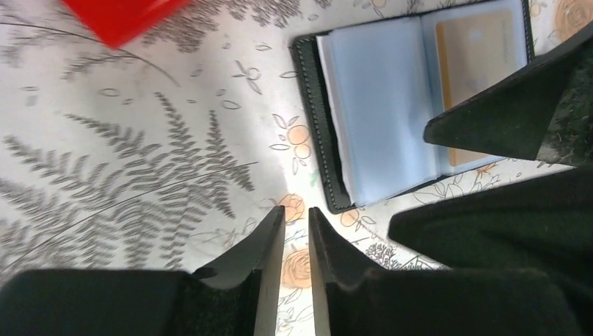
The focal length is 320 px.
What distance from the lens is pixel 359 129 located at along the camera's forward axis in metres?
0.189

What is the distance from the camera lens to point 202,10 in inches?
6.42

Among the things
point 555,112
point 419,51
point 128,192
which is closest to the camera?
point 555,112

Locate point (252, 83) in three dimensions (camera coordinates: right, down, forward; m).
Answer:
(-0.024, -0.046, 0.173)

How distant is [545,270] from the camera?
89 millimetres

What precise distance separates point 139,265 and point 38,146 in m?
0.078

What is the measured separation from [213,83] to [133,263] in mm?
107

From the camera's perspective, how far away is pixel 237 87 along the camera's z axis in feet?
0.564

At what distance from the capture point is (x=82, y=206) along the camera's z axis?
0.163m

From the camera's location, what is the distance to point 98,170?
163 mm

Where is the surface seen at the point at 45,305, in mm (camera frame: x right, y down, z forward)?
(-25, 14, 31)

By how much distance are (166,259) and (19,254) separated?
0.229 ft

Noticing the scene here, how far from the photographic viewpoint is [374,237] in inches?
8.00

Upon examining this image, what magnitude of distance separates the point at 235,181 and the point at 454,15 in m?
0.167

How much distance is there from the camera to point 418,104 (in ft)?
0.638

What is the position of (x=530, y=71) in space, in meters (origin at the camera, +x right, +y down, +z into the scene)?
(0.101, -0.042, 0.134)

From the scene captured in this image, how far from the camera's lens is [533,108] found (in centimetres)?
14.1

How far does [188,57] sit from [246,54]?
30 millimetres

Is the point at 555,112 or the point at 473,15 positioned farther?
the point at 473,15

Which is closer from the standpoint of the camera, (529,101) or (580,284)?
(580,284)

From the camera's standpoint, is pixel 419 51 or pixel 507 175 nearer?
pixel 419 51

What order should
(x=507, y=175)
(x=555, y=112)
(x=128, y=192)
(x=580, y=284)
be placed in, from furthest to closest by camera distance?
1. (x=507, y=175)
2. (x=128, y=192)
3. (x=555, y=112)
4. (x=580, y=284)

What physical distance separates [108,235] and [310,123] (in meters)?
0.125
